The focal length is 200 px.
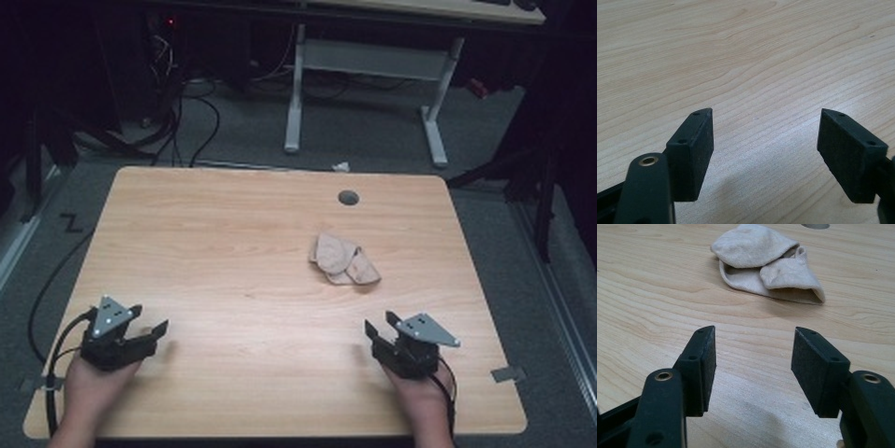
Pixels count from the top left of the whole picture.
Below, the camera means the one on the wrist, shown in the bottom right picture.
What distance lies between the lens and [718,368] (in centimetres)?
14.7

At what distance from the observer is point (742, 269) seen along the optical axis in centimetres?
22.2

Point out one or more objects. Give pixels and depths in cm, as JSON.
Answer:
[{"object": "crumpled beige cloth", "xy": [769, 263], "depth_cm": 21.9}]

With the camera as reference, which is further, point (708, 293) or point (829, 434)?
point (708, 293)

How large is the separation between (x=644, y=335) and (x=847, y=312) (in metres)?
0.184

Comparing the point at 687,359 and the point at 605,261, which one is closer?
the point at 687,359

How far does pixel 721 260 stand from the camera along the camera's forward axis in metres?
0.208

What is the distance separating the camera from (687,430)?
0.383 feet

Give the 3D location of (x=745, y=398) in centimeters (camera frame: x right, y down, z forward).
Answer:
(0.0, 4.1, 13.2)

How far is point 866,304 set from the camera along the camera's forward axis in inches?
8.01

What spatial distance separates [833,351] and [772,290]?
0.139 meters

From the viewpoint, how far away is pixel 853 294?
0.214 meters

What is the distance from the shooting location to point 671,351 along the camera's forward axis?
0.511 feet

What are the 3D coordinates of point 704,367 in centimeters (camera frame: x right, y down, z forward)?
(-1.5, 1.1, 7.4)

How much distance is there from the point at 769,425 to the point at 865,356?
0.313 feet

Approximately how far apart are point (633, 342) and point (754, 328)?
0.100 meters

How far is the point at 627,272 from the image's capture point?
23.1 centimetres
